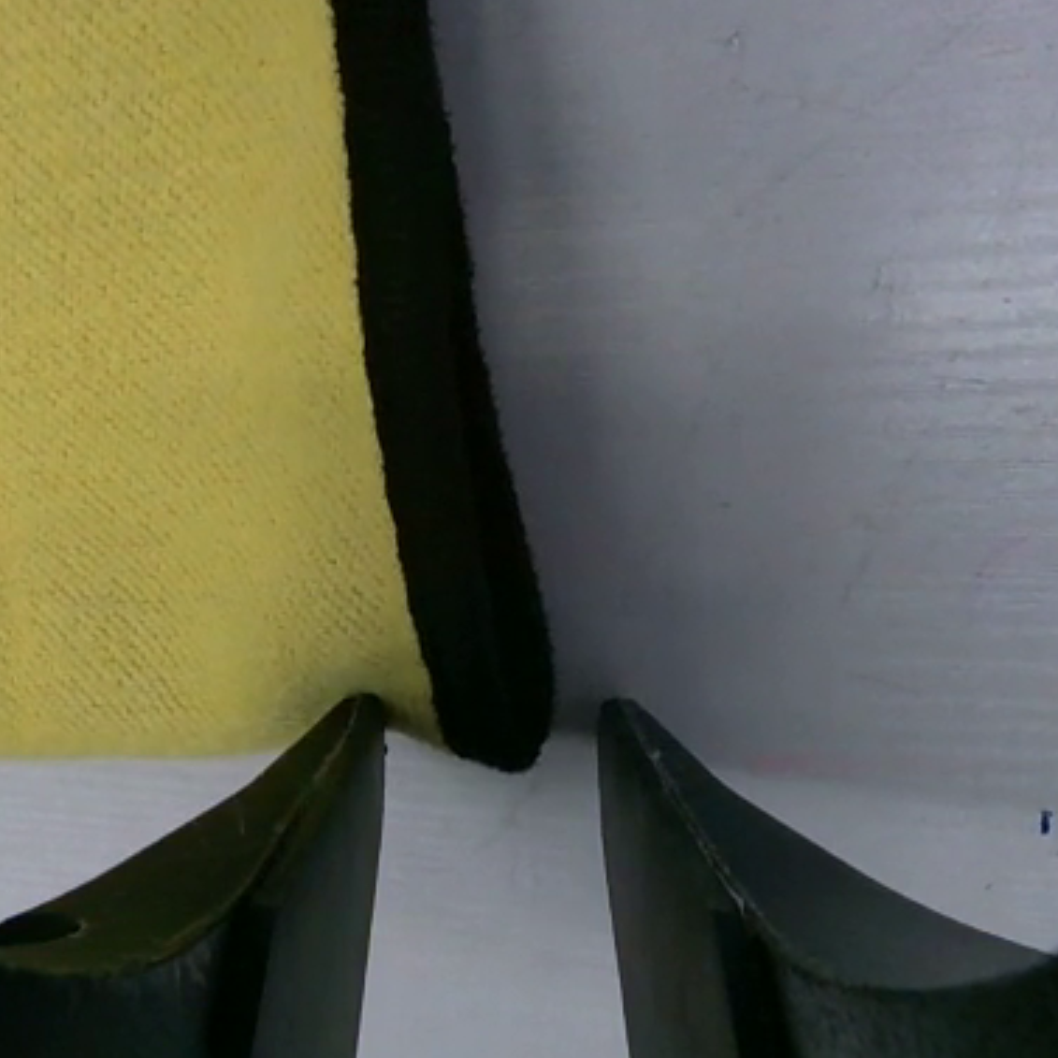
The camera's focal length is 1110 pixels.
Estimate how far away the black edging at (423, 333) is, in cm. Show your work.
True size ≈ 1.3 cm
Opposite edges: (366, 344), (476, 324)
Size in pixels = sqrt((476 - 366)^2 + (344 - 324)^2) = 112 px
Distance from the camera = focal length * true size / size in pixels = 1110 * 1.3 / 112 = 12.9 cm
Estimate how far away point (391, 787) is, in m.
0.163
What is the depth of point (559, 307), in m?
0.122
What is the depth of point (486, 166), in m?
0.116
